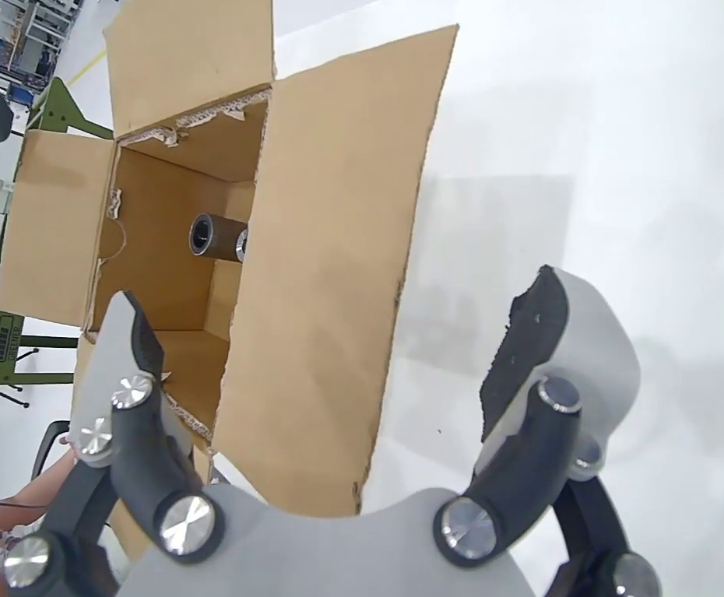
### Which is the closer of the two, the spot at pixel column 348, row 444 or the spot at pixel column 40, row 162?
spot at pixel column 348, row 444

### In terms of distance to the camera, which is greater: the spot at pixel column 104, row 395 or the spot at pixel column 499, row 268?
spot at pixel column 499, row 268

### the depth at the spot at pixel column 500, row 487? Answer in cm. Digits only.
6.6

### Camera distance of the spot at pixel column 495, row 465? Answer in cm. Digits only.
7.0

